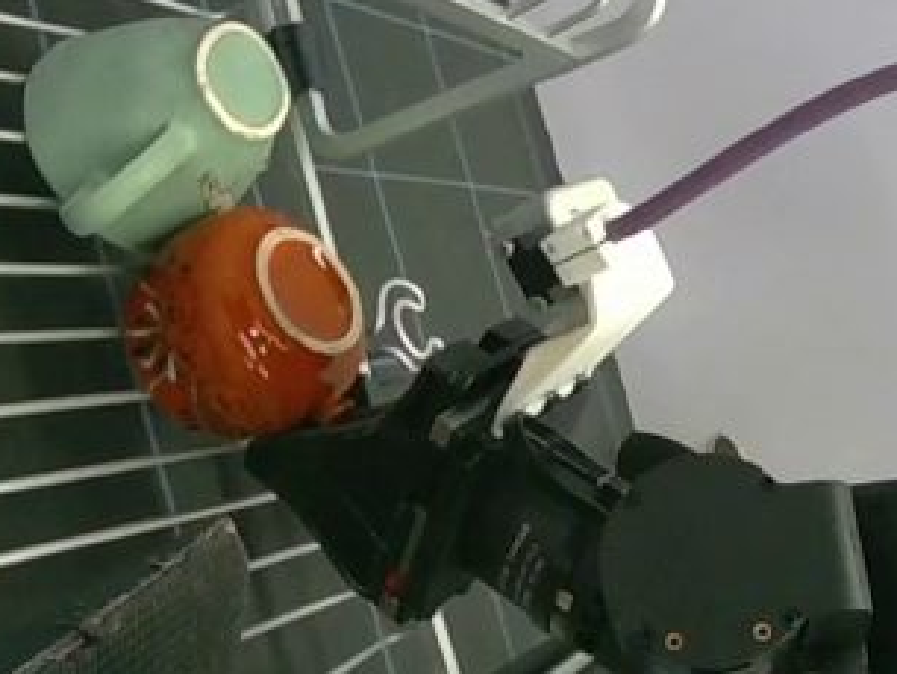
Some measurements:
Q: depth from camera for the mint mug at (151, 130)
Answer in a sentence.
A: Its depth is about 38.7 cm.
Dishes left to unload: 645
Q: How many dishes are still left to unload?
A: 645 dishes
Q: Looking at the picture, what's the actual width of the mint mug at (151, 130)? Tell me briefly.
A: The mint mug at (151, 130): about 9.1 cm.
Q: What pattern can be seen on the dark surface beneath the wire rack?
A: It has a grid of thin, pale lines.
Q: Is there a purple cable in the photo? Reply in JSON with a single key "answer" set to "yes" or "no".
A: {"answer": "yes"}
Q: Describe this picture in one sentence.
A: Two ceramic pieces, one pale green and one shiny orange, lie on their sides on a white wire rack, with a black robot arm reaching in beside them.
